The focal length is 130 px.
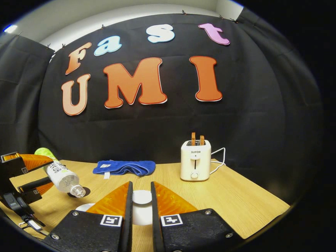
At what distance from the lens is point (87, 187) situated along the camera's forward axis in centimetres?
35.7

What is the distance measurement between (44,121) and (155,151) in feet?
3.166

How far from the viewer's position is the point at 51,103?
2.116 ft

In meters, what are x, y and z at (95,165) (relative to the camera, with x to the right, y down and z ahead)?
(-0.433, 0.285, 0.622)

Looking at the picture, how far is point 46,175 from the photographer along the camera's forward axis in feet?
1.224

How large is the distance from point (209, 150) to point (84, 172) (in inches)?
24.77

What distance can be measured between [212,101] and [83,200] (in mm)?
735

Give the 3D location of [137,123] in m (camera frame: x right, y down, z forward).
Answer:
(-0.163, -0.014, 0.640)

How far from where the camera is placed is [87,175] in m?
0.477

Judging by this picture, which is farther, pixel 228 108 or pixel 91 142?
pixel 91 142

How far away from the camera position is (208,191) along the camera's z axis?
1.134ft

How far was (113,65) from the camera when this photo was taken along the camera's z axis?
2.092 ft

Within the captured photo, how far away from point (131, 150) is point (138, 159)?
0.070 meters

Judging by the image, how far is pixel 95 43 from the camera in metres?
0.675

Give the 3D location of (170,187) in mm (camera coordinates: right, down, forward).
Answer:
(20, 256, 401)

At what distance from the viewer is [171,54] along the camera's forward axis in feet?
1.993

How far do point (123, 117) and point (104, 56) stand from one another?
0.548 metres

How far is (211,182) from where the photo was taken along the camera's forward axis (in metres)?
0.403

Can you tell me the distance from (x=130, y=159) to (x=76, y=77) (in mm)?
797
